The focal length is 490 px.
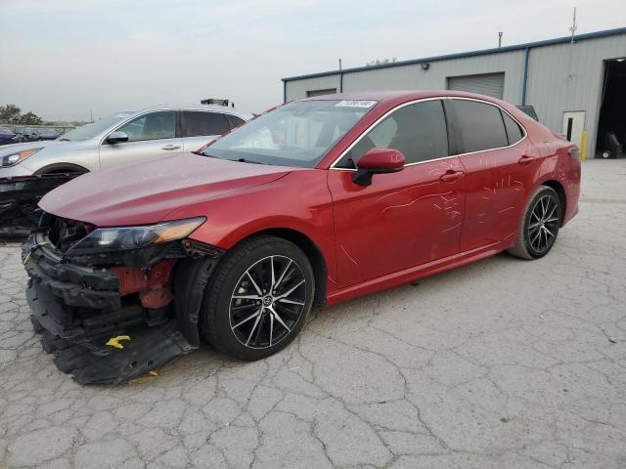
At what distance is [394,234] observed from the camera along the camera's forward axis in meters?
3.46

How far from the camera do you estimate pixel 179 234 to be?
2.57 meters

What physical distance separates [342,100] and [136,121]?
4.57 m

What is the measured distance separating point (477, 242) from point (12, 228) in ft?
16.9

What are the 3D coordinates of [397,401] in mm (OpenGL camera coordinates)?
(447, -881, -2605)

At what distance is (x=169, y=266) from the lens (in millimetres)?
2721

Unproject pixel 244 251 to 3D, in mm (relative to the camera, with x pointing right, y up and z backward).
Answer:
(-388, -96, -2775)

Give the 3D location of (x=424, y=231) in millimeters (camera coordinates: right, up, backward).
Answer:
(830, 25, -3656)

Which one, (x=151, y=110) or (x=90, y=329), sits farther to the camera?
(x=151, y=110)

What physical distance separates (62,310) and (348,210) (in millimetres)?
1759

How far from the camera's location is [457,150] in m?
3.92

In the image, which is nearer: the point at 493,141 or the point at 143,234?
the point at 143,234

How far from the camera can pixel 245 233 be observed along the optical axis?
2758mm

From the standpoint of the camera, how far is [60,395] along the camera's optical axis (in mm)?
2682

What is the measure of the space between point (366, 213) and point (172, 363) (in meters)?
1.55

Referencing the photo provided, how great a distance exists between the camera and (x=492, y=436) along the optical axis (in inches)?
91.4

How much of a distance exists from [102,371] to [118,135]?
5.06m

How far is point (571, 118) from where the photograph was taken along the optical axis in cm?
1867

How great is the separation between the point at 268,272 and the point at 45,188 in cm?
381

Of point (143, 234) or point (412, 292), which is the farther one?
point (412, 292)

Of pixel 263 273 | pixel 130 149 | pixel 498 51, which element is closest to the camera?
pixel 263 273

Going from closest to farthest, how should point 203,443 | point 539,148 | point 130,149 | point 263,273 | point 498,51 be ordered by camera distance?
point 203,443
point 263,273
point 539,148
point 130,149
point 498,51

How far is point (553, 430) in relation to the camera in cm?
236
